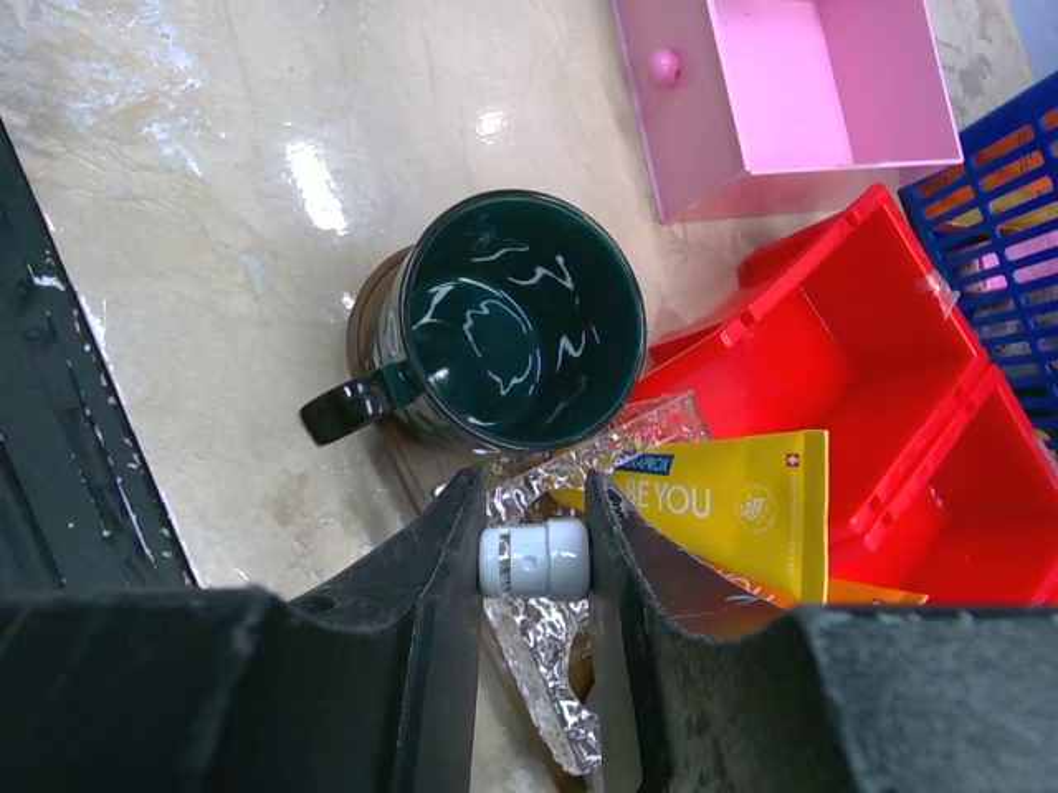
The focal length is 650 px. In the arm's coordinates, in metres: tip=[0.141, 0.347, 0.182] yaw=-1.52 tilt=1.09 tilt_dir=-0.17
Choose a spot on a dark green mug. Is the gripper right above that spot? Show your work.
Dark green mug: at (521, 322)
Where the gripper would land: (402, 501)
Error right in the image ≈ 0.042 m
Error up in the image ≈ 0.079 m
Image right, in the arm's axes = (cos(yaw), sin(yaw)) = (cos(-1.52), sin(-1.52)) = (0.051, -0.999)
Image up, in the arm's axes = (-sin(yaw), cos(yaw)) = (0.999, 0.051)
Move = error right × image right + error up × image up = 0.042 × (0.051, -0.999) + 0.079 × (0.999, 0.051) = (0.081, -0.038) m
Goal = tip + move = (0.141, 0.347) + (0.081, -0.038) = (0.222, 0.309) m
Distance to move = √(0.081² + (-0.038)²) = 0.089 m
Lined up (within 0.02 m)? 0.089 ≥ 0.02, so no
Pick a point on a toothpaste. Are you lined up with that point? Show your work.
Toothpaste: at (711, 512)
Where the gripper would land: (402, 501)
Error right in the image ≈ 0.070 m
Error up in the image ≈ -0.006 m
Image right, in the arm's axes = (cos(yaw), sin(yaw)) = (cos(-1.52), sin(-1.52)) = (0.051, -0.999)
Image up, in the arm's axes = (-sin(yaw), cos(yaw)) = (0.999, 0.051)
Move = error right × image right + error up × image up = 0.070 × (0.051, -0.999) + (-0.006) × (0.999, 0.051) = (-0.002, -0.070) m
Goal = tip + move = (0.141, 0.347) + (-0.002, -0.070) = (0.139, 0.277) m
Distance to move = √((-0.002)² + (-0.070)²) = 0.070 m
Lined up (within 0.02 m)? 0.070 ≥ 0.02, so no
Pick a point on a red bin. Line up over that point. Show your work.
Red bin: at (860, 364)
Where the gripper would land: (402, 501)
Error right in the image ≈ 0.284 m
Error up in the image ≈ 0.088 m
Image right, in the arm's axes = (cos(yaw), sin(yaw)) = (cos(-1.52), sin(-1.52)) = (0.051, -0.999)
Image up, in the arm's axes = (-sin(yaw), cos(yaw)) = (0.999, 0.051)
Move = error right × image right + error up × image up = 0.284 × (0.051, -0.999) + 0.088 × (0.999, 0.051) = (0.102, -0.279) m
Goal = tip + move = (0.141, 0.347) + (0.102, -0.279) = (0.243, 0.068) m
Distance to move = √(0.102² + (-0.279)²) = 0.297 m
Lined up already (within 0.02 m)? 0.297 ≥ 0.02, so no
